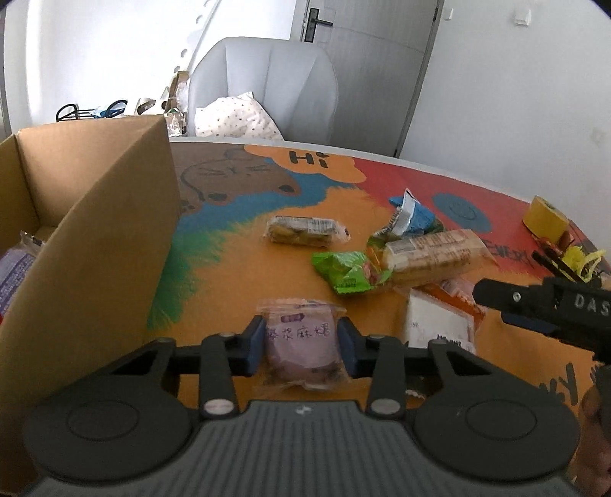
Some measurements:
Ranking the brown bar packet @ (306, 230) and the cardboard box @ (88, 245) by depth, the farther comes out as the brown bar packet.
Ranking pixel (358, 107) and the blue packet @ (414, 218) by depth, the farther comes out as pixel (358, 107).
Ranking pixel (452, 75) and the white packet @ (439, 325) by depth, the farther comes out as pixel (452, 75).
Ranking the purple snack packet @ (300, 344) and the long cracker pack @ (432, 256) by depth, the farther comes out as the long cracker pack.
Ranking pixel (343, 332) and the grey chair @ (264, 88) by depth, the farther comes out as the grey chair @ (264, 88).
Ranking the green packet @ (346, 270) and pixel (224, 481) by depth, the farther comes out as the green packet @ (346, 270).
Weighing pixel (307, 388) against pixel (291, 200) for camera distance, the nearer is pixel (307, 388).
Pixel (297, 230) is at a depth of 221 millimetres.
